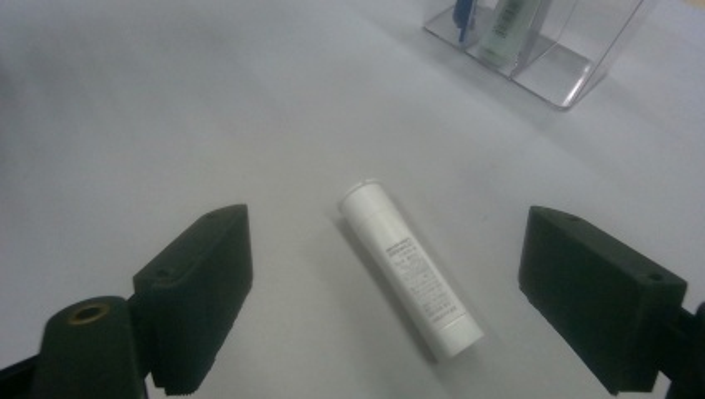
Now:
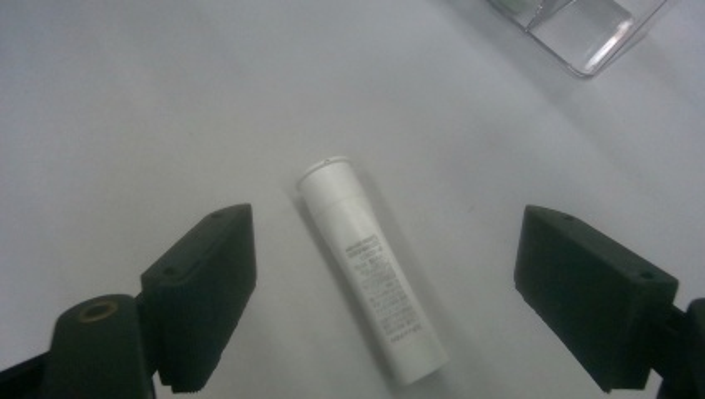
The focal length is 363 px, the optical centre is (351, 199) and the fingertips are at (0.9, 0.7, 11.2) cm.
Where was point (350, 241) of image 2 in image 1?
[388, 244]
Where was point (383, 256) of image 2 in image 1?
[417, 254]
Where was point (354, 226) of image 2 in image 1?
[390, 232]
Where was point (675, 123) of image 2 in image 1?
[644, 140]
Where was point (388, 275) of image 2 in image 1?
[423, 268]
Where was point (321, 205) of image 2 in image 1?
[361, 218]
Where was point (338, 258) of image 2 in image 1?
[378, 260]
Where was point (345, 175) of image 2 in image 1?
[378, 193]
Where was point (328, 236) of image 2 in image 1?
[369, 243]
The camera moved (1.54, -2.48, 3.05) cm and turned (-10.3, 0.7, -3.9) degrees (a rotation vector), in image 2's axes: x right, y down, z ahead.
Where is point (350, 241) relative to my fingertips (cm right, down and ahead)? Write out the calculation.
Match in image 1: (388, 244)
Lens distortion: small
Corrected for the turn = (388, 244) rotated by (10.3, -0.7, 3.9) degrees = (382, 181)
Disparity in y = 181 - 241 = -60 px
Pixels from centre = 181 - 199 = -18 px
Depth = (focal length × move down - pixels from centre × move ahead) / disparity = (363 × (-2.48) - (-18) × 3.05) / (-60) = (-900.24 - (-54.9)) / (-60) = -845.34 / (-60) = 14.1 cm
Right of the camera = (x - centre x) × depth / focal length = (350 - 351) × 14.1 / 363 = 0.0 cm
Down from the camera = (y - centre y) × depth / focal length = (241 - 199) × 14.1 / 363 = 1.6 cm
From the fingertips = (right, down, depth) - fingertips = (0.0, 1.6, 14.1) - (0.9, 0.7, 11.2) = (-0.9, 0.9, 2.9) cm
Would closing now pinch that exact spot? no
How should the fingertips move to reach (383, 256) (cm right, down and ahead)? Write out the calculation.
Match in image 1: (417, 254)
Lens distortion: small
Corrected for the turn = (417, 254) rotated by (10.3, -0.7, 3.9) degrees = (410, 192)
Disparity in y = 192 - 256 = -64 px
Pixels from centre = 192 - 199 = -7 px
Depth = (focal length × move down - pixels from centre × move ahead) / disparity = (363 × (-2.48) - (-7) × 3.05) / (-64) = (-900.24 - (-21.35)) / (-64) = -878.89 / (-64) = 13.7 cm
Right of the camera = (x - centre x) × depth / focal length = (383 - 351) × 13.7 / 363 = 1.2 cm
Down from the camera = (y - centre y) × depth / focal length = (256 - 199) × 13.7 / 363 = 2.2 cm
From the fingertips = (right, down, depth) - fingertips = (1.2, 2.2, 13.7) - (0.9, 0.7, 11.2) = (0.3, 1.5, 2.5) cm
Would closing now pinch that exact spot? no
